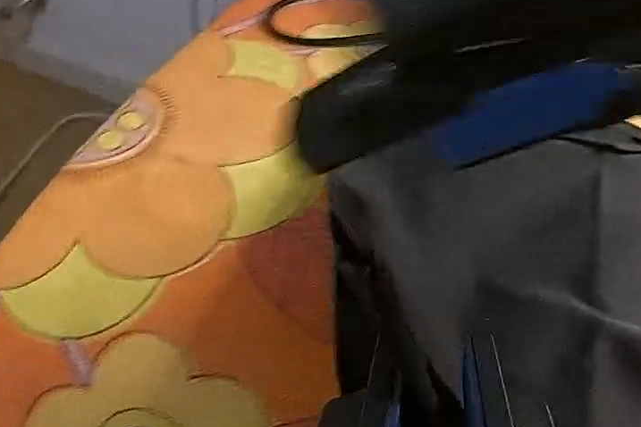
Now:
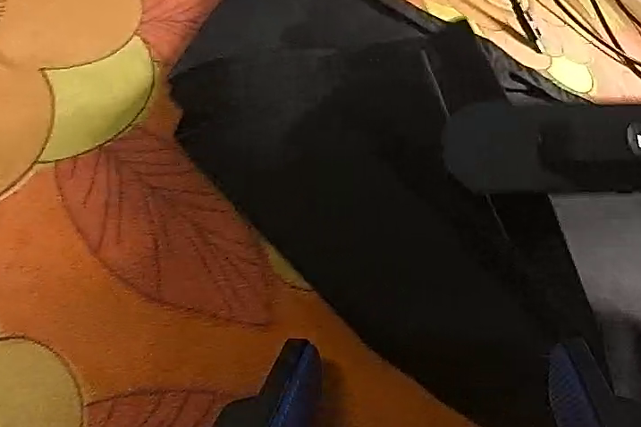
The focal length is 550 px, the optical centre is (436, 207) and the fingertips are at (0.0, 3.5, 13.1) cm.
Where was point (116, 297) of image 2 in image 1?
[300, 343]
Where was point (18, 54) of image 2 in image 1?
[193, 153]
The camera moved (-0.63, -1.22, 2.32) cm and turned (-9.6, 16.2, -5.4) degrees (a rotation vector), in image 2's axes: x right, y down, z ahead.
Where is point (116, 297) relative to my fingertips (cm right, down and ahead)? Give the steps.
In image 1: (300, 343)
Lens distortion: too large to triangulate
Estimated depth ≈ 11.1 cm
Right of the camera ≈ -7.4 cm
Down from the camera ≈ 2.1 cm
Offset = (right, down, depth) - fingertips = (-7.4, 2.1, 11.1) - (0.0, 3.5, 13.1) = (-7.4, -1.4, -2.0) cm
Between the fingers? no
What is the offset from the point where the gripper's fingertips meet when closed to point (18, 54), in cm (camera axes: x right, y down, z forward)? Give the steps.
In image 1: (193, 153)
Lens distortion: too large to triangulate
Estimated depth ≈ 12.5 cm
Right of the camera ≈ -12.5 cm
Down from the camera ≈ -4.6 cm
Offset = (right, down, depth) - fingertips = (-12.5, -4.6, 12.5) - (0.0, 3.5, 13.1) = (-12.5, -8.1, -0.6) cm
Between the fingers? no
